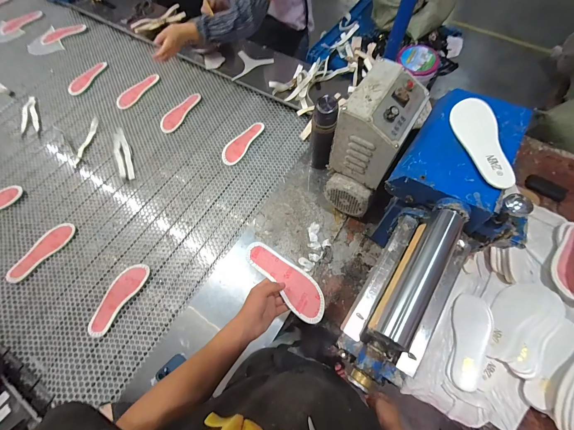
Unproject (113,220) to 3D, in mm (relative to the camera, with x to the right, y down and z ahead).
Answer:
(-580, 19, 870)

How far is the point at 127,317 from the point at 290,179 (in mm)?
640

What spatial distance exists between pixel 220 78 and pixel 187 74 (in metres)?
0.155

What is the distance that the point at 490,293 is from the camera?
68.8 centimetres

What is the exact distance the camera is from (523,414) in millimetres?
589

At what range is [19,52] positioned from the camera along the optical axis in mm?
1200

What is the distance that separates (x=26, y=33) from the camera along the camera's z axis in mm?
1272

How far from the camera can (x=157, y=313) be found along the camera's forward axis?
75.3cm

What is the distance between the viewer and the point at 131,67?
1.171m

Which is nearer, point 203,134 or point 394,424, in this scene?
point 394,424

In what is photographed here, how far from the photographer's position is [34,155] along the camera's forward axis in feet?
3.157

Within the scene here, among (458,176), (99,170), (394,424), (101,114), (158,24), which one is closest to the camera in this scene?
(458,176)

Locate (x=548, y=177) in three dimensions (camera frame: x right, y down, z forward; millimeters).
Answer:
(853, -123, 851)

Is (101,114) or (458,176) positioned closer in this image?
(458,176)

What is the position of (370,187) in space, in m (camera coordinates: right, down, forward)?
(0.218, -0.071, 0.680)

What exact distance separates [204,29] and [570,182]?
131.1 centimetres

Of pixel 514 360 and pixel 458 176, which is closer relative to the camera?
pixel 458 176

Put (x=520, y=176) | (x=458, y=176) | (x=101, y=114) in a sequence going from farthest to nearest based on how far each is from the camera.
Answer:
(x=101, y=114) > (x=520, y=176) > (x=458, y=176)

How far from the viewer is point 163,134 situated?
3.323ft

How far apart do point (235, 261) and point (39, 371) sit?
58.3cm

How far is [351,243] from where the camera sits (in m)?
0.779

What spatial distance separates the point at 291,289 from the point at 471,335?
18.65 inches

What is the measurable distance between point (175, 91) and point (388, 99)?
37.00 inches
